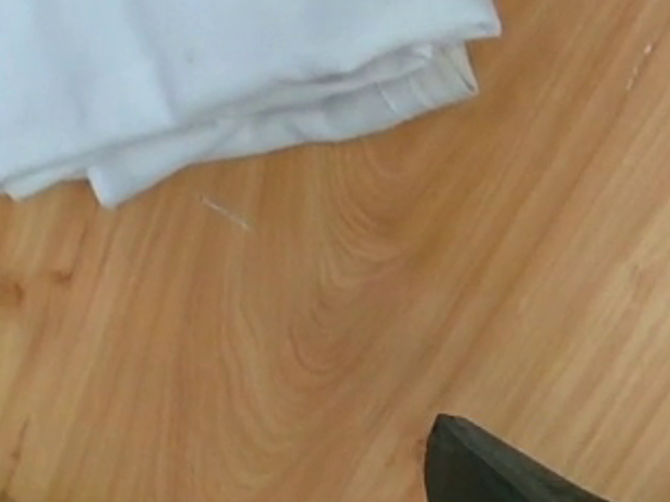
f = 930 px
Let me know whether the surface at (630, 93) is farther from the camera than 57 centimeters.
no
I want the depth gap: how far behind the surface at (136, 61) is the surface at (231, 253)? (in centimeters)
4.8
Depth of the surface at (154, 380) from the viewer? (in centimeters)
32.6
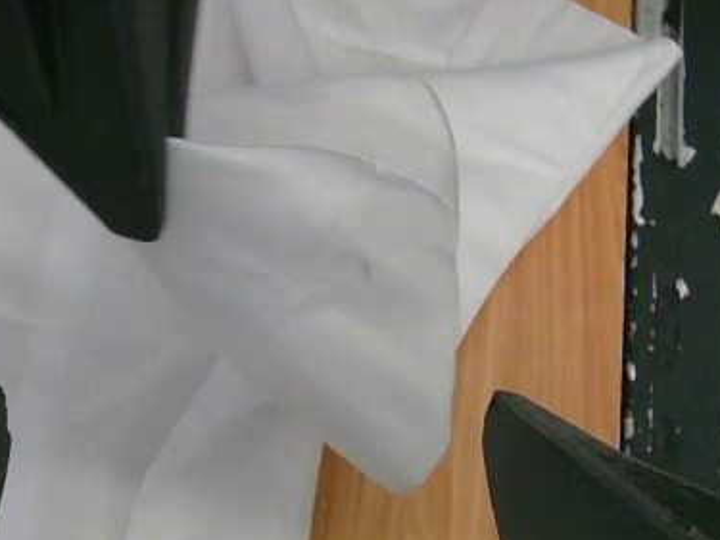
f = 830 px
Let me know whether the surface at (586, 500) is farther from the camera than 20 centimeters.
no
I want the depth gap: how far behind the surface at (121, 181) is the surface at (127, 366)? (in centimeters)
18.9
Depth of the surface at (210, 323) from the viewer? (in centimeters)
21.6
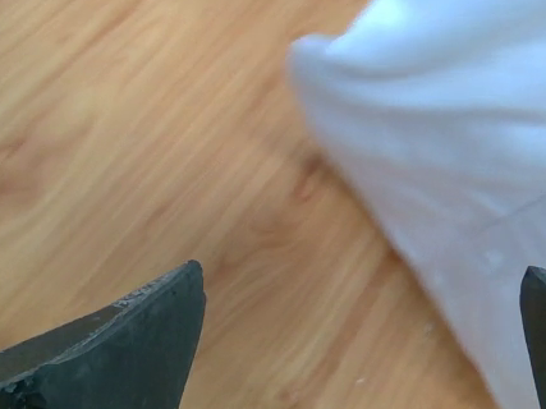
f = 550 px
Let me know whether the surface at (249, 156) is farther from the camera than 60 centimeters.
no
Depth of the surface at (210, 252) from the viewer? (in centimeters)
45.1
